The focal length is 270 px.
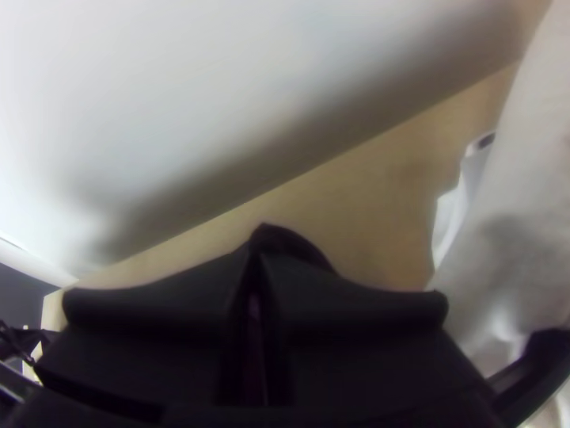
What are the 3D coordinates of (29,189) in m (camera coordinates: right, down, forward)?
(-0.575, -0.035, 0.411)

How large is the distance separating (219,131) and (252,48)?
14.2cm

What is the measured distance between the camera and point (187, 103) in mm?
324

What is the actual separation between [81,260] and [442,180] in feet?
3.525

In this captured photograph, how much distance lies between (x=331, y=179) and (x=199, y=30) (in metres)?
0.220

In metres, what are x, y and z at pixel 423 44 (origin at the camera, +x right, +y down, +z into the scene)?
(0.200, -0.224, 0.288)

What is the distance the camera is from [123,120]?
0.324 meters

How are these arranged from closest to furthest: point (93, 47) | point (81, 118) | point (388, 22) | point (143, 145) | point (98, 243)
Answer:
point (93, 47), point (388, 22), point (81, 118), point (143, 145), point (98, 243)

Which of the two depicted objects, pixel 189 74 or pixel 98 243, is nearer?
pixel 189 74

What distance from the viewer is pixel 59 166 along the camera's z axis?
0.374m

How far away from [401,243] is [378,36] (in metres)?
0.271

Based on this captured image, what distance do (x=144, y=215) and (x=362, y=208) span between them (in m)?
0.522

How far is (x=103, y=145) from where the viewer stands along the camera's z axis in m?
0.357

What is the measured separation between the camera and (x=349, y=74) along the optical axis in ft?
1.060

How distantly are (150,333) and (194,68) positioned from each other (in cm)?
32.3

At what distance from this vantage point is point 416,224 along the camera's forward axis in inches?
6.04

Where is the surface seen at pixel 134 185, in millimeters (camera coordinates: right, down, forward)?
(-283, -48, 458)

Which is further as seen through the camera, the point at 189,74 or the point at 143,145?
the point at 143,145

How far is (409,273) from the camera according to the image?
0.478 feet

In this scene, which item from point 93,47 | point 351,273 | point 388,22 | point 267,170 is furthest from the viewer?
point 267,170

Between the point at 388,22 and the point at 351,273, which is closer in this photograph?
the point at 351,273

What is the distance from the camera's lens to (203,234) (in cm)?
25.0

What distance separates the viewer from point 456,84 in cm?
35.1
